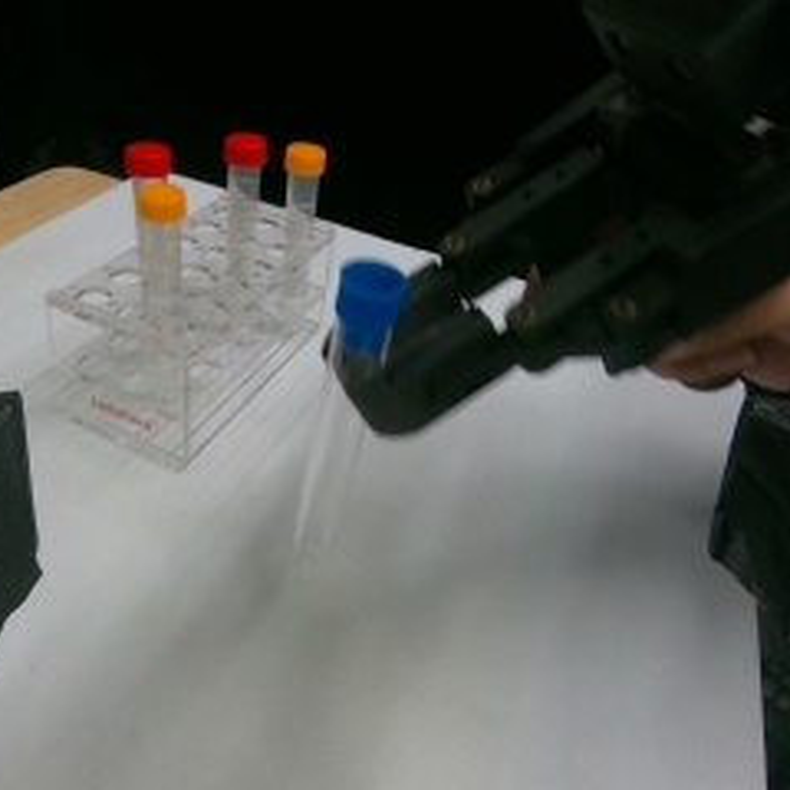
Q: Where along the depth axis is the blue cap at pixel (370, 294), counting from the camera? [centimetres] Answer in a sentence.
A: The picture puts the blue cap at pixel (370, 294) at a depth of 16.9 centimetres.
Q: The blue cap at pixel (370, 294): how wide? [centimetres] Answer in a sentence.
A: The physical width of the blue cap at pixel (370, 294) comes out to 1.6 centimetres.
